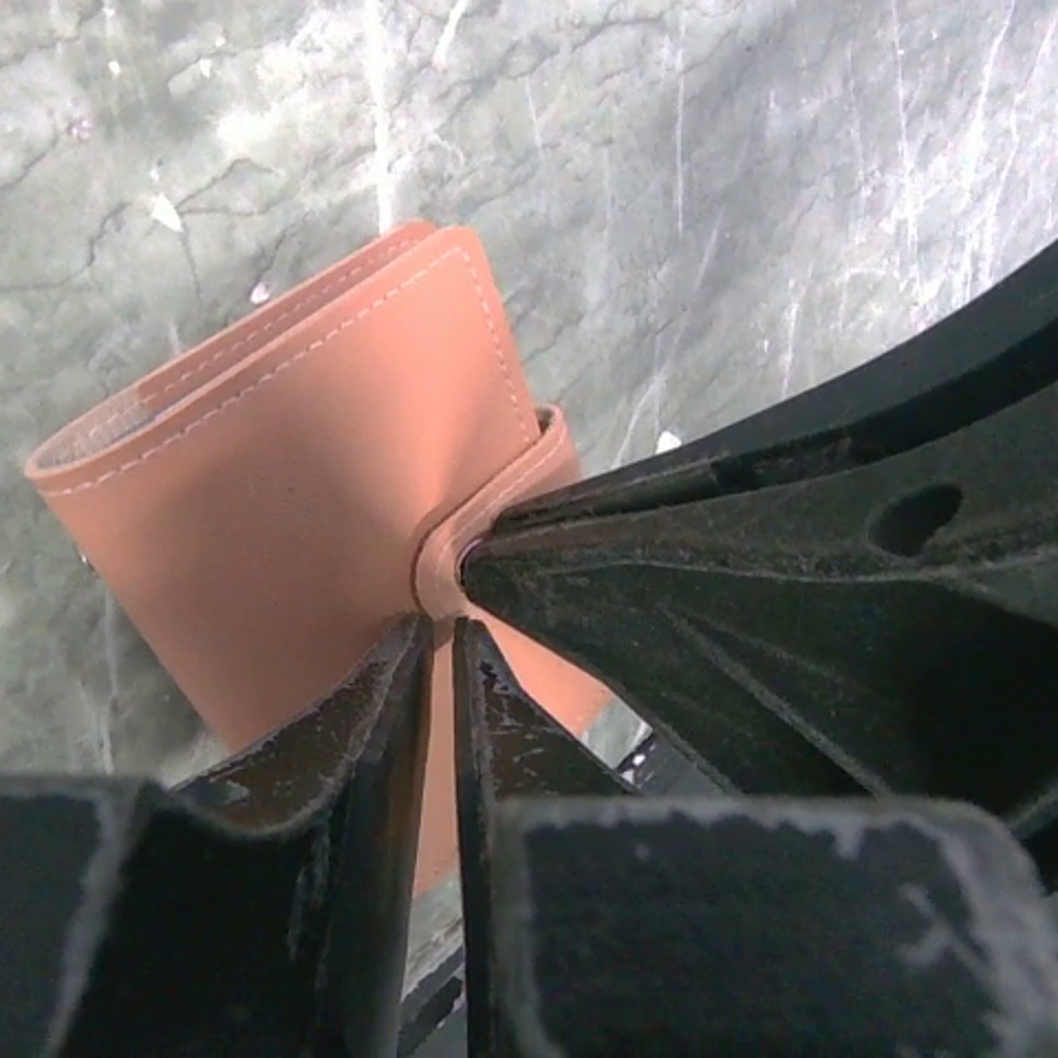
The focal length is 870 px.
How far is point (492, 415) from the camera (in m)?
0.145
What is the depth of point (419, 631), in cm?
13.5
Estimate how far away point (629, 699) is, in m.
0.135
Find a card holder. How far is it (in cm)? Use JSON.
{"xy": [303, 508], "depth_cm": 12.8}
